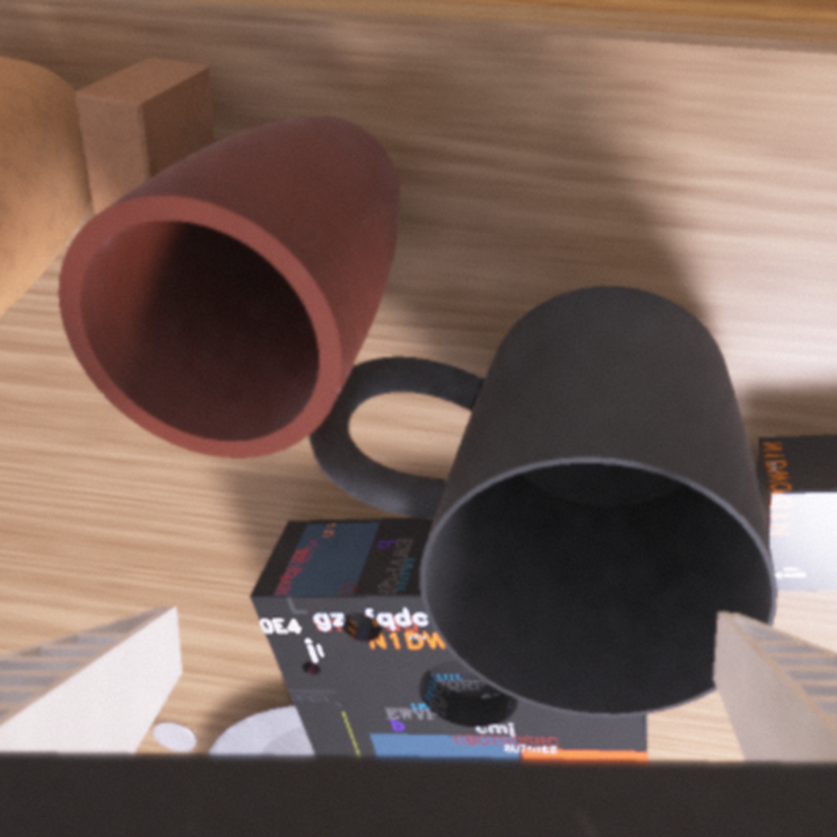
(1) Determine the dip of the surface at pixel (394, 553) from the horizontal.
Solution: about 90°
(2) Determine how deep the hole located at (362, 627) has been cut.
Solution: about 0.3 in
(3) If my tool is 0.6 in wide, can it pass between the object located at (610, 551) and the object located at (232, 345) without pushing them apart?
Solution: no
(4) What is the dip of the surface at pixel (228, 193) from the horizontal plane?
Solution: about 90°
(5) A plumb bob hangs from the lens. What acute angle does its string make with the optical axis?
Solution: about 35°
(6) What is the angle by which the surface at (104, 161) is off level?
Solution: about 0°
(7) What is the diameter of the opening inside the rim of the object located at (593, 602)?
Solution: about 3.0 in
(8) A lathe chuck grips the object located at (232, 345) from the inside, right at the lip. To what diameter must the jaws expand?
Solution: about 1.8 in
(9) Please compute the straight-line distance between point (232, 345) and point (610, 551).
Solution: about 4.9 in
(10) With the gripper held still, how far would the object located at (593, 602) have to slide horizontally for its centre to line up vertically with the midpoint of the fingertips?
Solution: about 1.2 in
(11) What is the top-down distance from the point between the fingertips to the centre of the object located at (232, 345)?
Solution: about 2.7 in
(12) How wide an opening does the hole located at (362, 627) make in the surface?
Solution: about 0.5 in
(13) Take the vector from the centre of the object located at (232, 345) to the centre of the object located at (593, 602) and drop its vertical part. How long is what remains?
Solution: about 3.9 in
